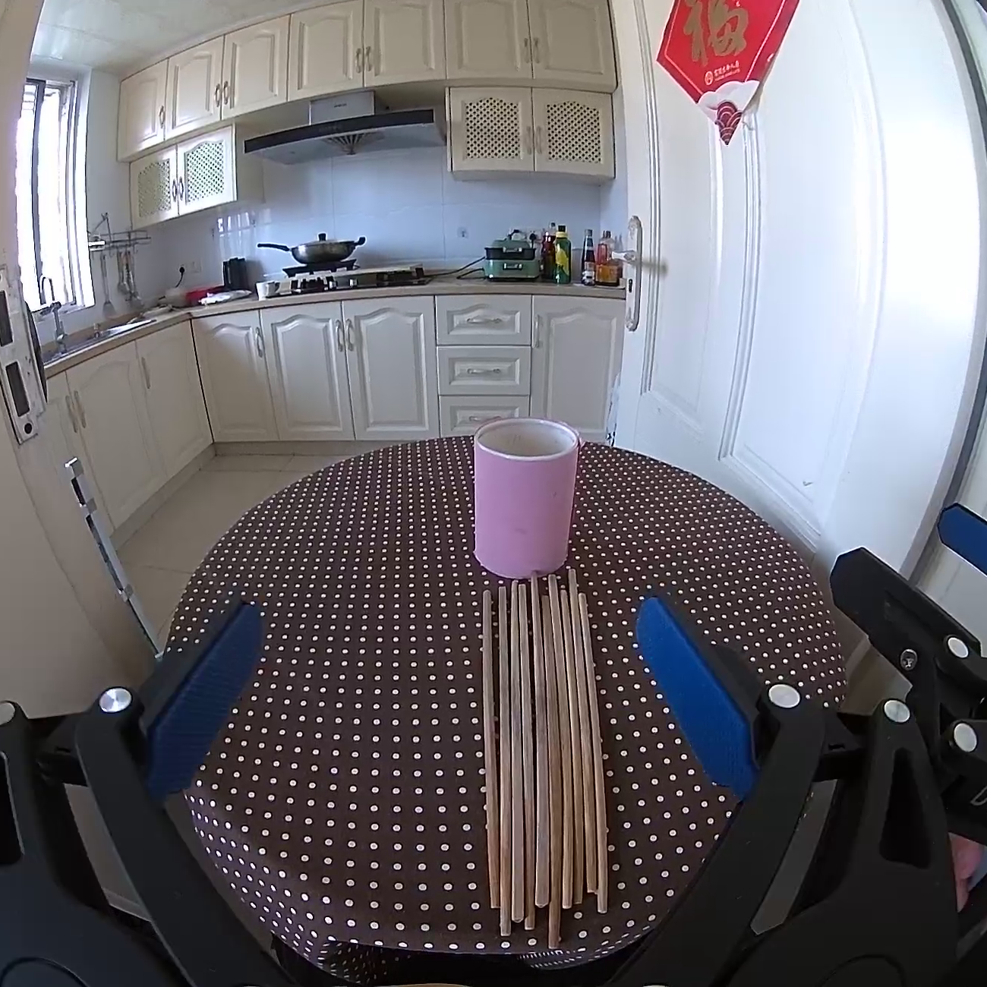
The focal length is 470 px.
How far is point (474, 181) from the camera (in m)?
1.998
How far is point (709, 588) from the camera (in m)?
0.341
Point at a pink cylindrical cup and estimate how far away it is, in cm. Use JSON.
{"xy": [525, 507], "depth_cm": 34.6}
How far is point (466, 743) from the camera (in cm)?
23.7
